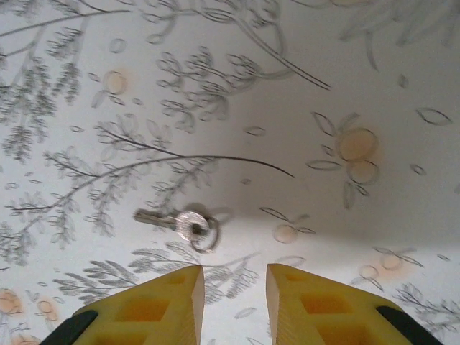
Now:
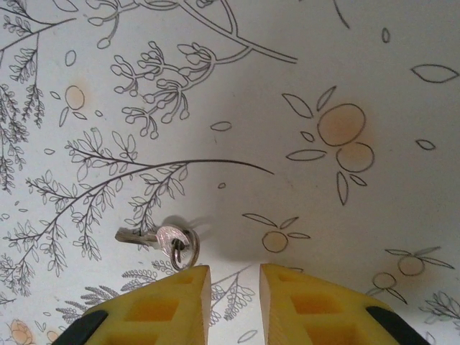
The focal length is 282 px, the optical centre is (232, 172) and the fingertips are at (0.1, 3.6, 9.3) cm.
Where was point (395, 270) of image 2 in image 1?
[378, 264]
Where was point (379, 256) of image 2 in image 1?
[367, 252]
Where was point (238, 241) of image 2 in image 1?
[252, 230]
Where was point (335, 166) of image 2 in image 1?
[345, 177]
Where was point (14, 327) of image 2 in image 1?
[1, 295]
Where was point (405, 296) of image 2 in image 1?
[383, 285]
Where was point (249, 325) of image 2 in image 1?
[248, 304]
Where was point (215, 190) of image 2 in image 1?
[239, 185]
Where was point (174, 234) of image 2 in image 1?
[194, 219]
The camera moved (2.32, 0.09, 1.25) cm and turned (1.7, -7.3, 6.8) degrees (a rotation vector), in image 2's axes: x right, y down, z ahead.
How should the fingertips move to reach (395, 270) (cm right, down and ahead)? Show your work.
Same point in image 1: (378, 264)
Lens distortion: small
Without the rotation = (378, 264) rotated by (-1.7, 7.3, -6.8) degrees = (441, 259)
Parallax in x = 441 - 395 = 46 px
Pixels from centre = 441 - 232 = 209 px
Depth = (focal length * move right - pixels from centre * move ahead) / parallax = (282 * 2.32 - 209 * 1.25) / 46 = (654.24 - 261.25) / 46 = 392.99 / 46 = 8.5 cm
Right of the camera = (x - centre x) * depth / focal length = (395 - 232) * 8.5 / 282 = 4.9 cm
Down from the camera = (y - centre y) * depth / focal length = (270 - 172) * 8.5 / 282 = 3.0 cm
From the fingertips = (right, down, depth) - fingertips = (4.9, 3.0, 8.5) - (0.1, 3.6, 9.3) = (4.8, -0.6, -0.8) cm
Between the fingers? maybe
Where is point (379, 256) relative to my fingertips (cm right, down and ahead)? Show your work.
Same point in image 1: (367, 252)
Lens distortion: small
Without the rotation = (367, 252) rotated by (-1.7, 7.3, -6.8) degrees = (426, 247)
Parallax in x = 426 - 379 = 47 px
Pixels from centre = 426 - 232 = 194 px
Depth = (focal length * move right - pixels from centre * move ahead) / parallax = (282 * 2.32 - 194 * 1.25) / 47 = (654.24 - 242.5) / 47 = 411.74 / 47 = 8.8 cm
Right of the camera: about 4.7 cm
Down from the camera: about 2.7 cm
From the fingertips = (right, down, depth) - fingertips = (4.7, 2.7, 8.8) - (0.1, 3.6, 9.3) = (4.6, -0.9, -0.5) cm
Between the fingers? maybe
